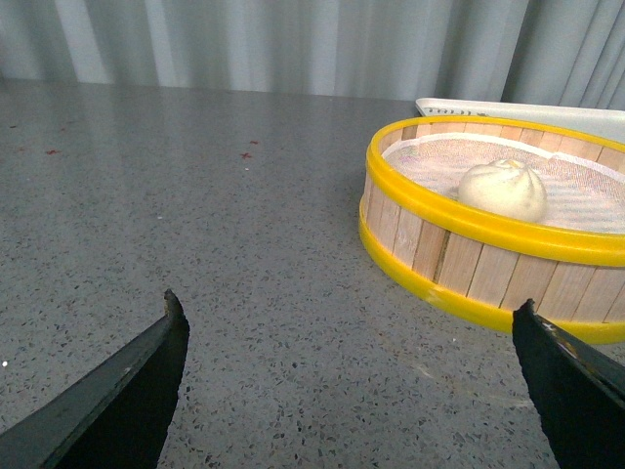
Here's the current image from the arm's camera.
Query: In the left-right direction, how far is the steamer basket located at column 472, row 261 from the fingers? Tell me briefly.
Result: That's 0.077 metres right.
Query: Along the approach vector, what's the offset from the TCP to the steamer basket? Tell me briefly.
Result: Close to 0.097 metres.
